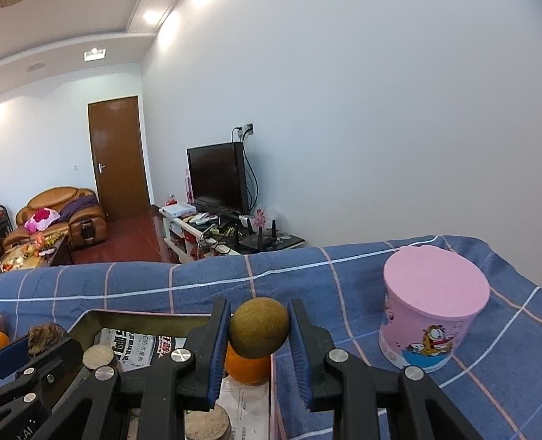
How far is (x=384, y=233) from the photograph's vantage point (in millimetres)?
1005

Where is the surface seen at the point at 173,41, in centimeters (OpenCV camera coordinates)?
(-107.6, -211.3, 228.4)

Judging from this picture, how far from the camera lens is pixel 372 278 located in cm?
26.8

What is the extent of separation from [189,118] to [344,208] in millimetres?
1867

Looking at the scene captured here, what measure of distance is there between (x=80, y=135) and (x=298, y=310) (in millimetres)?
4561

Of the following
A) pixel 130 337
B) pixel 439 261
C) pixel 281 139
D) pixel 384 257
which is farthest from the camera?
pixel 281 139

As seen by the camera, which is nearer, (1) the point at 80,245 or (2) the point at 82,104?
(1) the point at 80,245

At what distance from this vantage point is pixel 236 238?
1.366m

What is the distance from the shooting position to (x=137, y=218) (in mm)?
3863

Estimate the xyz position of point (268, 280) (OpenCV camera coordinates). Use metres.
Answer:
(-0.002, 0.064, 0.267)

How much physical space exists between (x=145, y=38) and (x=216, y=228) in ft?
11.007

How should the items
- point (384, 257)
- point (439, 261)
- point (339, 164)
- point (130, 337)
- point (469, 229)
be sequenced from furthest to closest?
1. point (339, 164)
2. point (469, 229)
3. point (384, 257)
4. point (130, 337)
5. point (439, 261)

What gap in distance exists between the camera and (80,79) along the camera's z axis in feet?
9.544

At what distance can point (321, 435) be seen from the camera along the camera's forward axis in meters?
0.133

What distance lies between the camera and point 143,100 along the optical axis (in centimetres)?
364.2

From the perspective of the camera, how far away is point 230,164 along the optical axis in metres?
1.556

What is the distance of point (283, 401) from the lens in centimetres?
16.9

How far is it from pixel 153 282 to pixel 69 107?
14.899 ft

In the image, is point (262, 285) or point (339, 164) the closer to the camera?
point (262, 285)

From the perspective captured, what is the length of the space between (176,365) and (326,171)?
3.913 feet

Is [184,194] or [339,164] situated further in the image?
[184,194]

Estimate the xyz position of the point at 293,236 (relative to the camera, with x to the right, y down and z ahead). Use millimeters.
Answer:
(125, 92, 1445)

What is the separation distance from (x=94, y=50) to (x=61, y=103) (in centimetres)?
103.8
